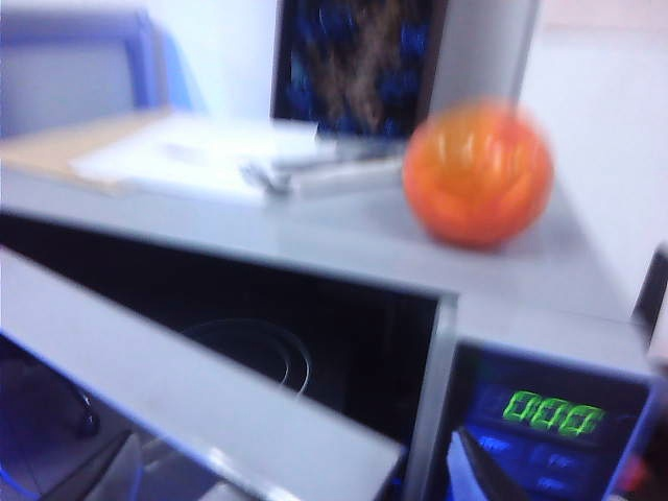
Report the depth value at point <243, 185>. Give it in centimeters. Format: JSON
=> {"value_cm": 33.4}
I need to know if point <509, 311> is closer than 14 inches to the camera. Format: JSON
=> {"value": true}
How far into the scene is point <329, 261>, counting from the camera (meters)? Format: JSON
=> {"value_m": 0.243}
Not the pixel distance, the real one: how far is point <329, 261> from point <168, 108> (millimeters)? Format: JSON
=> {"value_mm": 771}
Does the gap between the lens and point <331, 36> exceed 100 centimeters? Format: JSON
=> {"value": false}
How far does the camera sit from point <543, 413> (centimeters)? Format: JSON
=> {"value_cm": 18.9}
